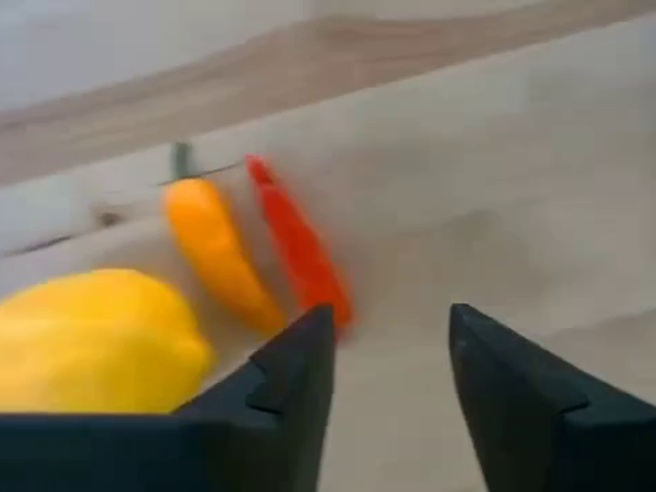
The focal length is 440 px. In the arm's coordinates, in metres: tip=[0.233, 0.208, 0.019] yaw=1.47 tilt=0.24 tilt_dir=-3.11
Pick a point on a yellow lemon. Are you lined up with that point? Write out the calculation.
Yellow lemon: pixel (88, 346)
Spot straight below the gripper: (392, 298)
Gap right in the picture ≈ -0.074 m
Gap up in the picture ≈ -0.003 m
Picture right, in the arm's axes = (cos(yaw), sin(yaw)) = (cos(1.47), sin(1.47)) = (0.101, 0.995)
Picture up, in the arm's axes = (-sin(yaw), cos(yaw)) = (-0.995, 0.101)
Move = gap right × picture right + gap up × picture up = -0.074 × (0.101, 0.995) + (-0.003) × (-0.995, 0.101) = (-0.004, -0.074) m
New position = tip + move = (0.233, 0.208) + (-0.004, -0.074) = (0.229, 0.134) m
Distance to move = √((-0.004)² + (-0.074)²) = 0.074 m
Lined up (within 0.02 m)? 0.074 ≥ 0.02, so no
